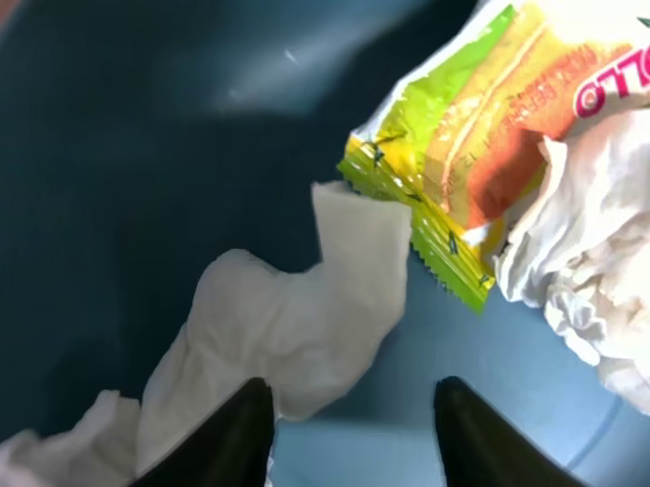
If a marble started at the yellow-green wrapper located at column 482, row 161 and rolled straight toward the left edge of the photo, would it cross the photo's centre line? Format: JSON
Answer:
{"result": "yes"}
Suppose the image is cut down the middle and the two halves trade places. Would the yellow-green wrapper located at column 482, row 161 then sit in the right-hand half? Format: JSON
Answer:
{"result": "no"}
